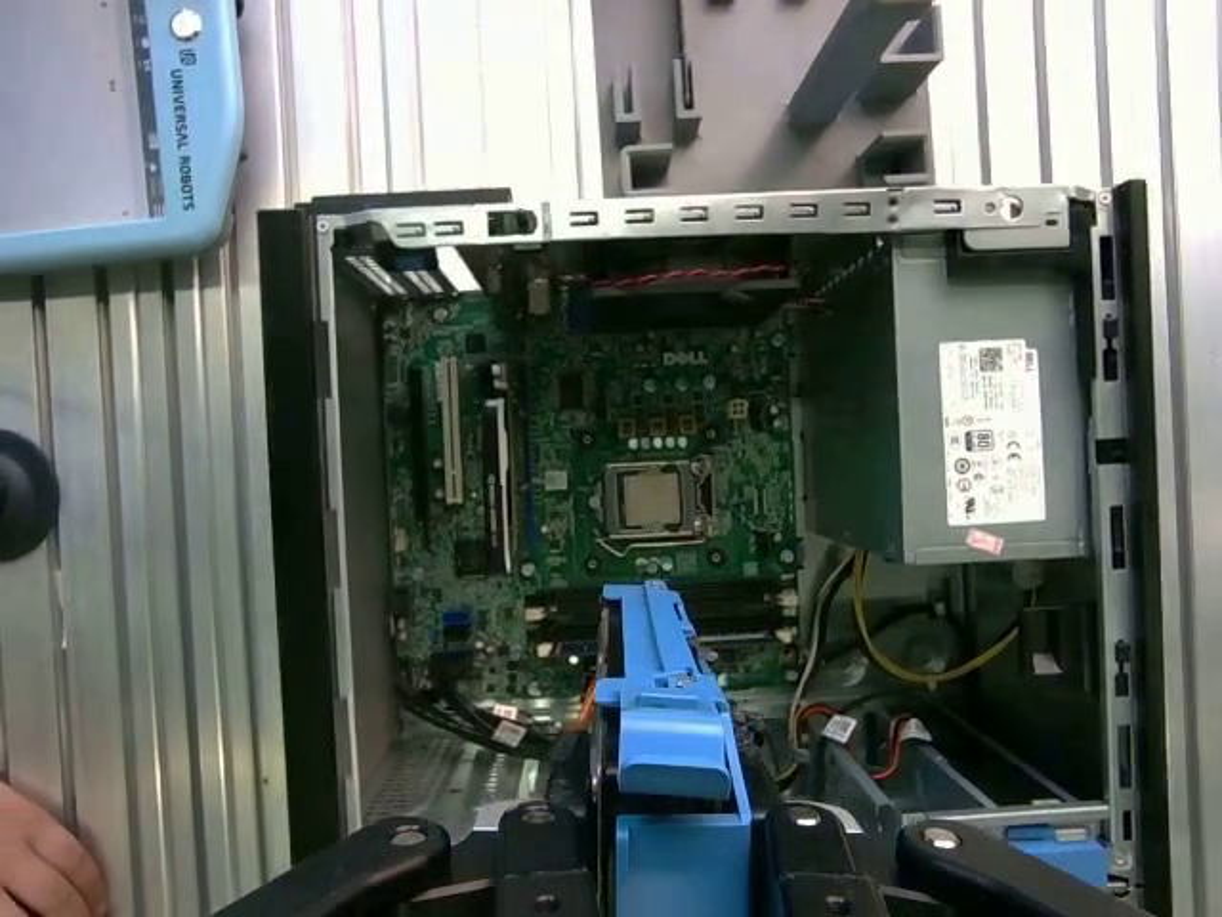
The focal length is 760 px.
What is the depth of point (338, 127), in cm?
46.3
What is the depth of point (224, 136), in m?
0.421
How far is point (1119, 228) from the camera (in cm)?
30.8
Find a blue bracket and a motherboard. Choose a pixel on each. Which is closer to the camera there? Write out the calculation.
Blue bracket: at (680, 864), depth ≈ 11.7 cm
Motherboard: at (575, 449), depth ≈ 45.4 cm
Comparison: 11.7 < 45.4
Closer to the camera: blue bracket
